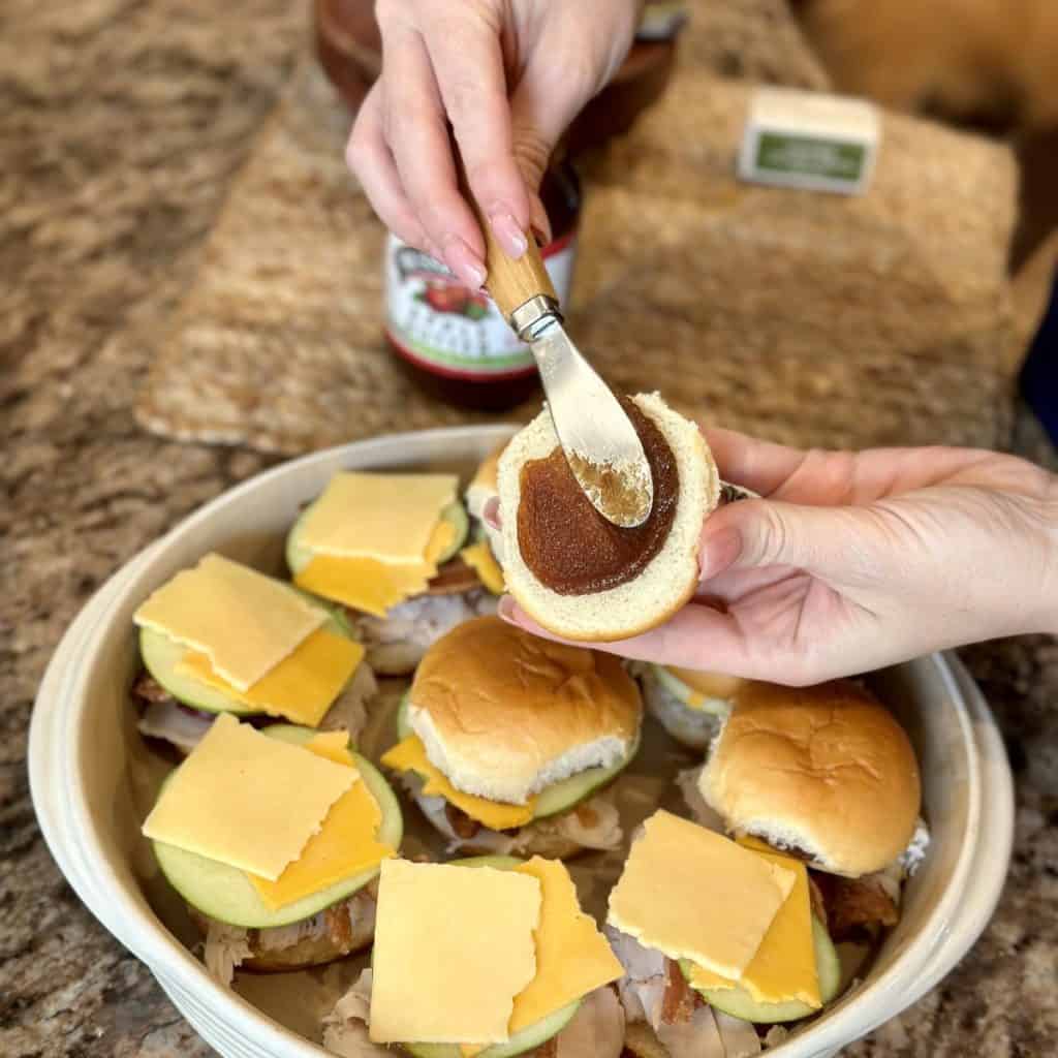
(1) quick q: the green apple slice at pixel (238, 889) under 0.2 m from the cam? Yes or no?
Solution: no
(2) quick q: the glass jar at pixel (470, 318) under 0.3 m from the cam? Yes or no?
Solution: no
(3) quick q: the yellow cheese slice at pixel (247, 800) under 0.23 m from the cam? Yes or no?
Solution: no
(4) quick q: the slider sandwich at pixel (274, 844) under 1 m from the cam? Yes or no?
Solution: yes
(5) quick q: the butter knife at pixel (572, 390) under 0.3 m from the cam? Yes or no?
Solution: no
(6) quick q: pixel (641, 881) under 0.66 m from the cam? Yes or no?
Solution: yes
